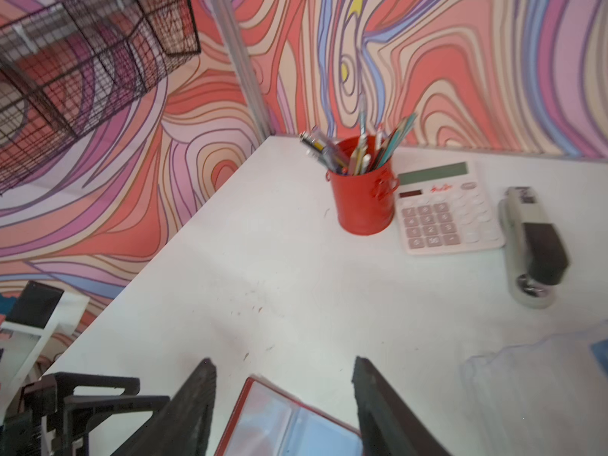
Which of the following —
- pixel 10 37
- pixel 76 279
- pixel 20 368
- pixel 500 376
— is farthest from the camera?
pixel 76 279

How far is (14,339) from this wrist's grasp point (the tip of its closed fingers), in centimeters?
23.4

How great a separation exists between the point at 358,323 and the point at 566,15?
1.485 feet

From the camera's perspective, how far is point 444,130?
519 millimetres

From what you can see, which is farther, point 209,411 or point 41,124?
point 41,124

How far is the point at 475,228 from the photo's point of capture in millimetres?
365

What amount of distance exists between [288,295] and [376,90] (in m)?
0.424

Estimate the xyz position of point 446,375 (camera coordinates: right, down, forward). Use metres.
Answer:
(0.147, 0.145, 0.283)

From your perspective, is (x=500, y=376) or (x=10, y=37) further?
(x=10, y=37)

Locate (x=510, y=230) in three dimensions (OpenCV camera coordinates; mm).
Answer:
(262, 3, 354)

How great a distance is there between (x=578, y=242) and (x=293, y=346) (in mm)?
367

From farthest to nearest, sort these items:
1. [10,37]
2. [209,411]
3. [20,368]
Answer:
[10,37], [20,368], [209,411]

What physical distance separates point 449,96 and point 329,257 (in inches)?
13.67

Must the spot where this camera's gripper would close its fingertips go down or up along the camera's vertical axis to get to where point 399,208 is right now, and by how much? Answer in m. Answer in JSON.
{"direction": "up", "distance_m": 0.079}

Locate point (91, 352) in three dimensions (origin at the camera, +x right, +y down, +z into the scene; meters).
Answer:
(-0.370, 0.203, 0.411)

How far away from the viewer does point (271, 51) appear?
603mm

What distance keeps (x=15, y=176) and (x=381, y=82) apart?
663mm

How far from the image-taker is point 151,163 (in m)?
0.535

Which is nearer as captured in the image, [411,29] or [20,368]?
[20,368]

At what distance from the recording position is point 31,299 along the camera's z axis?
187mm

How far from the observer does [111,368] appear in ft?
1.255

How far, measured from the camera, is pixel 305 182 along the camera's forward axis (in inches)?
21.92

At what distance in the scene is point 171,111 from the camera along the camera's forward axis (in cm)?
54.5

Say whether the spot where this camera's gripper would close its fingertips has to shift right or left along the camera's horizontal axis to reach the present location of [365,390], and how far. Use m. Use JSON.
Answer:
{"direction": "right", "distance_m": 0.029}

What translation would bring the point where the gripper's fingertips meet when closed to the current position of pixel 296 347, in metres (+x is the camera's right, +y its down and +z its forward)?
(-0.001, 0.096, 0.243)

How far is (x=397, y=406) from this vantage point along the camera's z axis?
0.071 meters

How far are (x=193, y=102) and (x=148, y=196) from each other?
0.759ft
